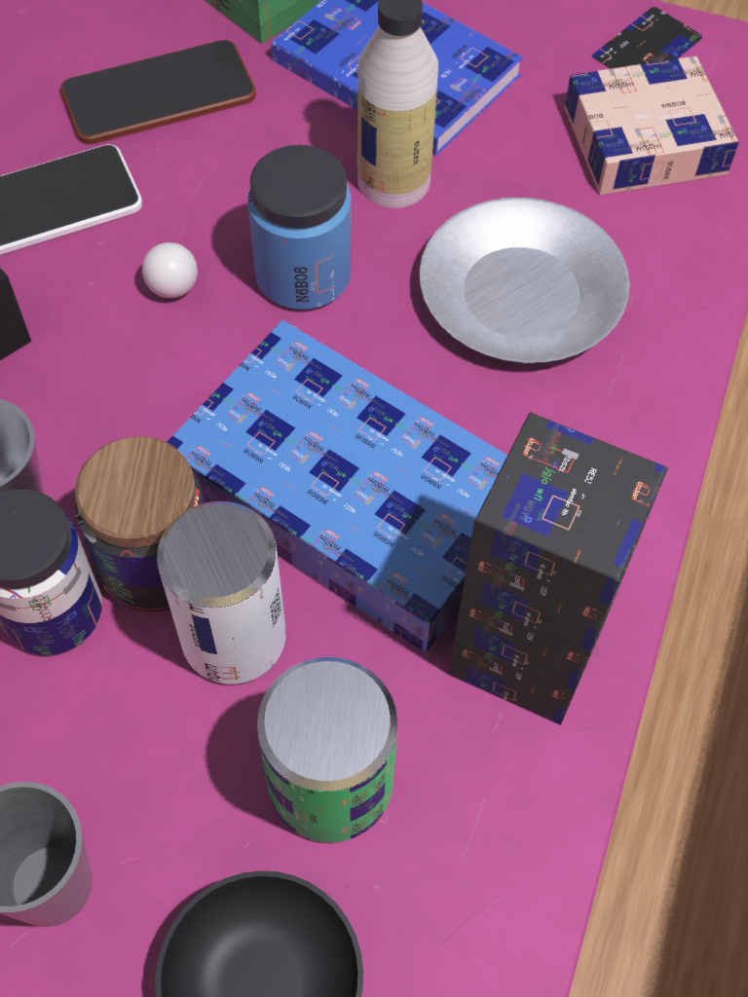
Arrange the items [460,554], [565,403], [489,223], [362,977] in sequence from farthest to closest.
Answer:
1. [489,223]
2. [565,403]
3. [460,554]
4. [362,977]

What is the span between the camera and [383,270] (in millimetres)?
969

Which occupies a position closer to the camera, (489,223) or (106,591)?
(106,591)

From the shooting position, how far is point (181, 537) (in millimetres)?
719

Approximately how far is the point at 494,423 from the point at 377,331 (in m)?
0.11

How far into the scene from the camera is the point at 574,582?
25.20 inches

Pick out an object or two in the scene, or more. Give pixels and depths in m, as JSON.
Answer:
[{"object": "ball", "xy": [169, 270], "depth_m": 0.922}, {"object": "cup", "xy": [41, 856], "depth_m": 0.749}]

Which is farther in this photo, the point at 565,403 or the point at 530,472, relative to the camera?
the point at 565,403

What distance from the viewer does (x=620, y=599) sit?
2.750 feet

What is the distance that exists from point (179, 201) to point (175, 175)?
0.087 ft

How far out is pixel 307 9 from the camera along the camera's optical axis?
109.9 centimetres

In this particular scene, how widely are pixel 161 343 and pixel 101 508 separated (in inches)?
8.60

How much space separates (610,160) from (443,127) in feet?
0.44

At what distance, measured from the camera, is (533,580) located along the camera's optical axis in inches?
25.90

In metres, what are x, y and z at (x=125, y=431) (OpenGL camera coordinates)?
(-0.172, 0.046, -0.896)

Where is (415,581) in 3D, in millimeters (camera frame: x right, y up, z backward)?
(25, -51, -789)

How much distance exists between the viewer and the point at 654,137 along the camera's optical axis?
991mm

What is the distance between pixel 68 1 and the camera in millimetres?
1109
